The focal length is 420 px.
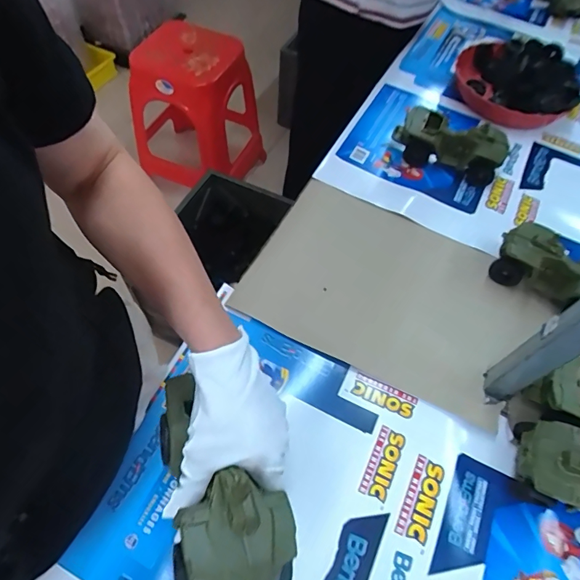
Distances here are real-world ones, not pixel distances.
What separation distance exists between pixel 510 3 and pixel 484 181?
2.250ft

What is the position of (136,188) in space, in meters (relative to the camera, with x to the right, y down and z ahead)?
(-0.126, -0.084, 0.345)

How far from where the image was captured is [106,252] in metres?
0.357

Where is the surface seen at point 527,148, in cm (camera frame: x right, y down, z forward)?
(44.4, -26.6, 78.3)

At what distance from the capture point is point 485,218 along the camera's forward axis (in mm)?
689

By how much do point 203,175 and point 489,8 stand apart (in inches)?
36.31

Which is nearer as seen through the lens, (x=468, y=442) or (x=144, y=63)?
(x=468, y=442)

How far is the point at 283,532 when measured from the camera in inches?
11.72

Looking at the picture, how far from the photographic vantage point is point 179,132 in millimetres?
1684

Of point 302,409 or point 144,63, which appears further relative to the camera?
point 144,63

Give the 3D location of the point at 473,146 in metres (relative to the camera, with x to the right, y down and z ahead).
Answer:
(0.297, -0.231, 0.675)

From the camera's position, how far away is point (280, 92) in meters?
1.640

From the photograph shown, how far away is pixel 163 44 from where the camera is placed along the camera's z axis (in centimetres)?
126.9

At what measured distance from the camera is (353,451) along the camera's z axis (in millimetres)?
487

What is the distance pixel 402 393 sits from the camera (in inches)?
20.44

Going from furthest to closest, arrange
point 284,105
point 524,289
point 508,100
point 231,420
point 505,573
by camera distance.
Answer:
point 284,105, point 508,100, point 524,289, point 505,573, point 231,420

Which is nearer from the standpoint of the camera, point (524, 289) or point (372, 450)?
point (372, 450)

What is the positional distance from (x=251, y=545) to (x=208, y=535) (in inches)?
1.17

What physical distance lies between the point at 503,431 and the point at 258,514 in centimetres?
34.4

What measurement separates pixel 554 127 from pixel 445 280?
0.410 metres

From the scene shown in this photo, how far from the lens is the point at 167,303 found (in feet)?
1.106

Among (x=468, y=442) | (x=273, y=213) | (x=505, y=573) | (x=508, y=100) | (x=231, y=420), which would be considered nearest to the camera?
(x=231, y=420)

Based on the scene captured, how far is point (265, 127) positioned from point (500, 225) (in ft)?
4.422
